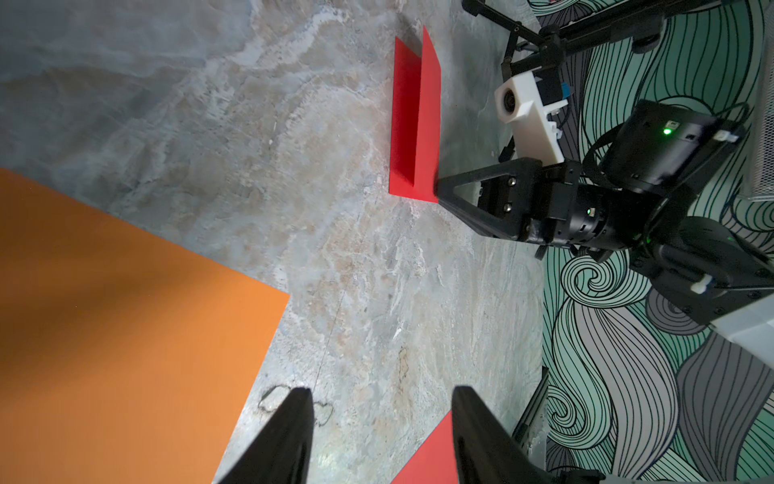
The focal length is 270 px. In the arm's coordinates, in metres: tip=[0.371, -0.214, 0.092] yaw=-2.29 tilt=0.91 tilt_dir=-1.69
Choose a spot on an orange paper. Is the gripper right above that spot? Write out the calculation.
Orange paper: pixel (138, 330)
Where the gripper would land: (272, 342)
Error right in the picture: about -0.057 m
Error up in the picture: about 0.019 m
Picture right, in the arm's axes = (cos(yaw), sin(yaw)) = (cos(-2.29), sin(-2.29)) = (-0.659, -0.752)
Picture up, in the arm's axes = (-sin(yaw), cos(yaw)) = (0.752, -0.659)
Move = error right * picture right + error up * picture up = -0.057 * (-0.659, -0.752) + 0.019 * (0.752, -0.659) = (0.052, 0.030) m
Goal = tip + move = (0.371, -0.214) + (0.052, 0.030) = (0.423, -0.184) m
Distance to move = sqrt(0.052^2 + 0.030^2) = 0.060 m
Lined up (within 0.02 m)? 0.060 >= 0.02, so no
